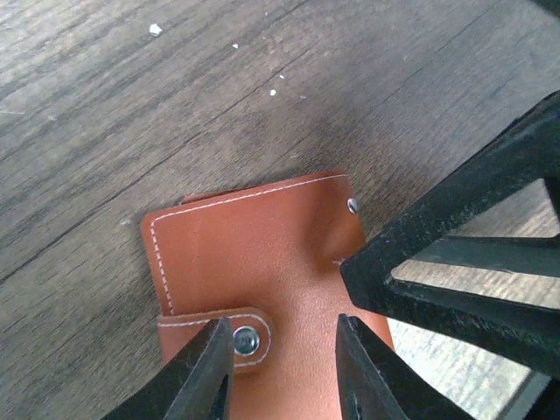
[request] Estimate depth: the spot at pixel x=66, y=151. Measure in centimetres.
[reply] approximately 13.4 centimetres
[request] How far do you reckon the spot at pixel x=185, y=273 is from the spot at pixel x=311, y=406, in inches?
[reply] approximately 2.6 inches
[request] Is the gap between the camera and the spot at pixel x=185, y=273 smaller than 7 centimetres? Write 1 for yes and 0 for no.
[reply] 0
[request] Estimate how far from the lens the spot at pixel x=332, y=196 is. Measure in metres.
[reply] approximately 0.135 metres
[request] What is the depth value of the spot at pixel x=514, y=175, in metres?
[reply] approximately 0.066 metres
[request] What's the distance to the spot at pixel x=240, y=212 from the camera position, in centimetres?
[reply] approximately 12.7 centimetres
